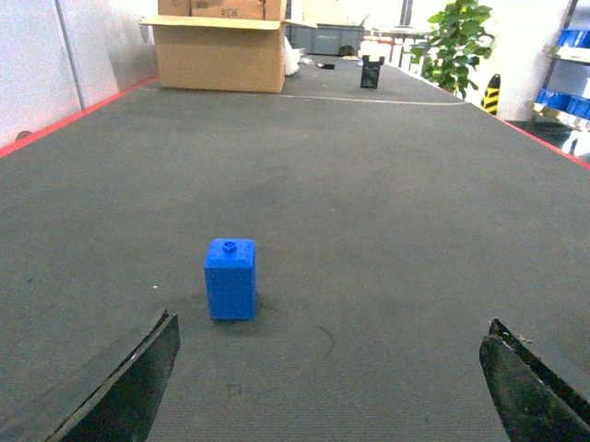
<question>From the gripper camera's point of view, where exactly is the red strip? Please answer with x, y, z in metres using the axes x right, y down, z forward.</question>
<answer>(-0.651, -0.282, 0.980)</answer>
